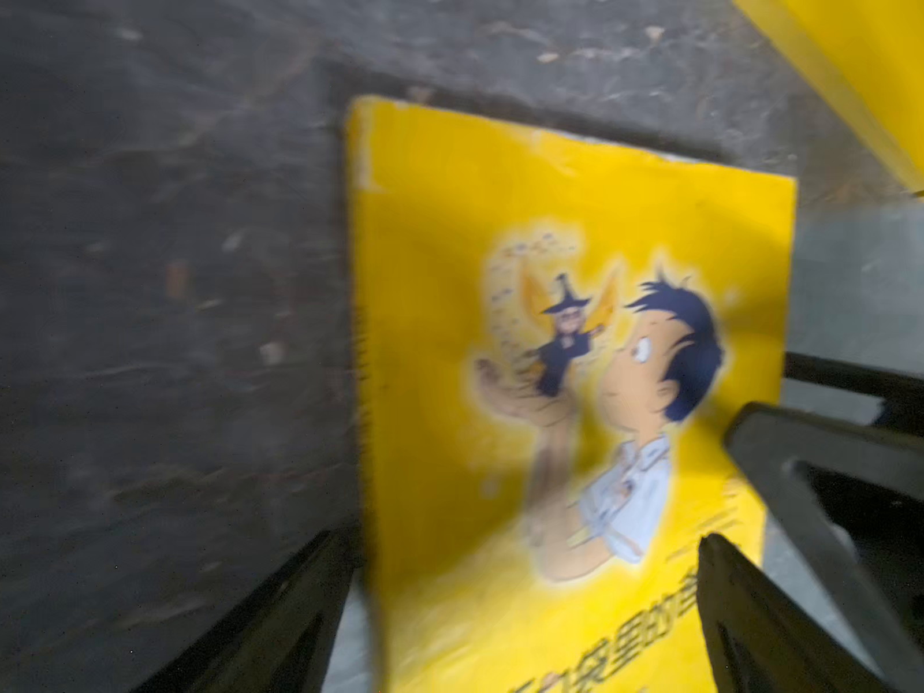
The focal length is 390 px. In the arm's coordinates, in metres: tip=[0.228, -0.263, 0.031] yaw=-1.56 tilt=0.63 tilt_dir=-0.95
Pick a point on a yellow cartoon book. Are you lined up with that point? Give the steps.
Yellow cartoon book: at (570, 272)
Spot straight below the gripper: (498, 540)
Gap right in the picture ≈ 0.022 m
Gap up in the picture ≈ 0.065 m
Picture right, in the arm's axes = (cos(yaw), sin(yaw)) = (cos(-1.56), sin(-1.56)) = (0.011, -1.000)
Picture up, in the arm's axes = (-sin(yaw), cos(yaw)) = (1.000, 0.011)
Move = gap right * picture right + gap up * picture up = 0.022 * (0.011, -1.000) + 0.065 * (1.000, 0.011) = (0.065, -0.021) m
Target = tip + move = (0.228, -0.263) + (0.065, -0.021) = (0.293, -0.284) m
Distance to move = sqrt(0.065^2 + (-0.021)^2) = 0.068 m
Lined up (within 0.02 m)? 0.068 >= 0.02, so no
